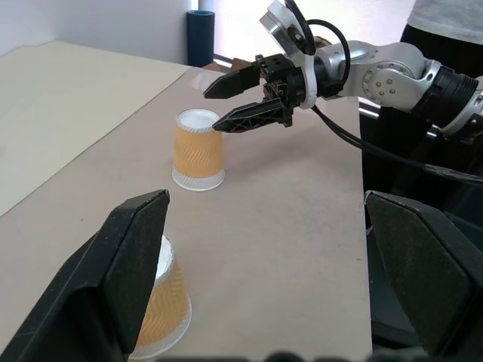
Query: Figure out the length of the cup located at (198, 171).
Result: around 100 mm
